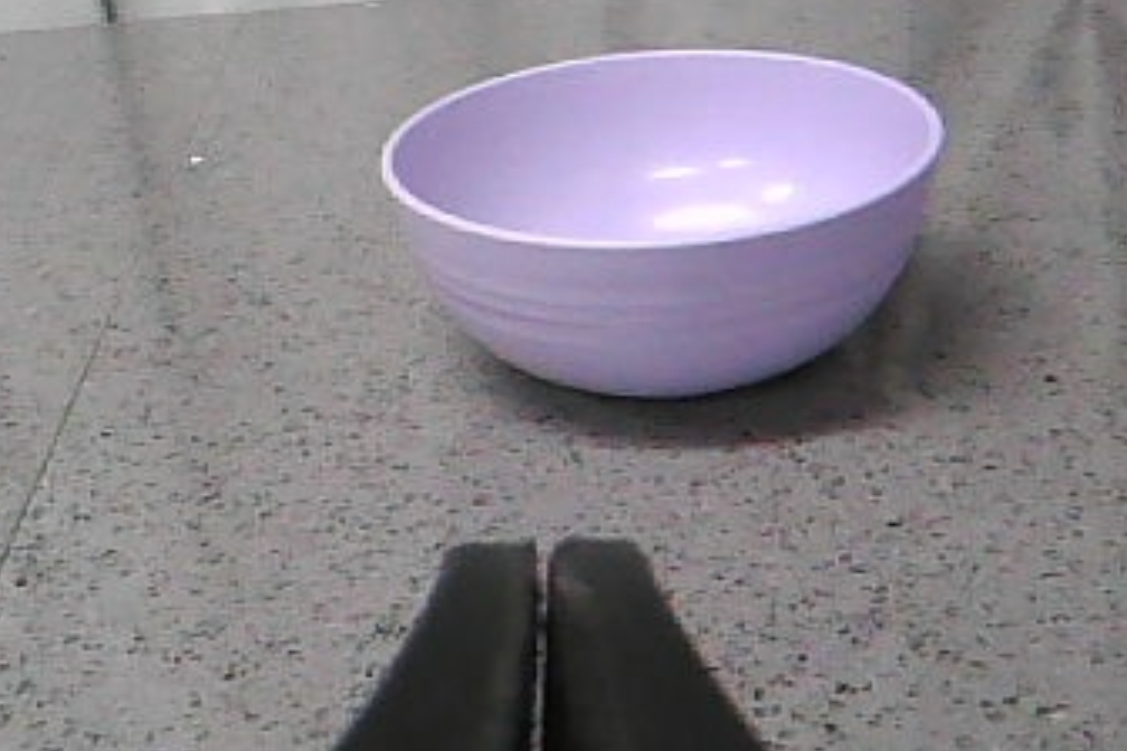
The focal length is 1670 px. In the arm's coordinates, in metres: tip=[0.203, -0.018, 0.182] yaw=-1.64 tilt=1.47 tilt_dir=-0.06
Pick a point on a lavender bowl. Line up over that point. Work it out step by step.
Lavender bowl: at (665, 212)
Going straight down, the gripper lands: below the picture
Gap right in the picture ≈ 0.032 m
Gap up in the picture ≈ 0.314 m
Picture right, in the arm's axes = (cos(yaw), sin(yaw)) = (cos(-1.64), sin(-1.64)) = (-0.069, -0.998)
Picture up, in the arm's axes = (-sin(yaw), cos(yaw)) = (0.998, -0.069)
Move = gap right × picture right + gap up × picture up = 0.032 × (-0.069, -0.998) + 0.314 × (0.998, -0.069) = (0.311, -0.054) m
Target = tip + move = (0.203, -0.018) + (0.311, -0.054) = (0.514, -0.072) m
Distance to move = √(0.311² + (-0.054)²) = 0.316 m
Lined up to begin with (within 0.02 m)? 0.316 ≥ 0.02, so no
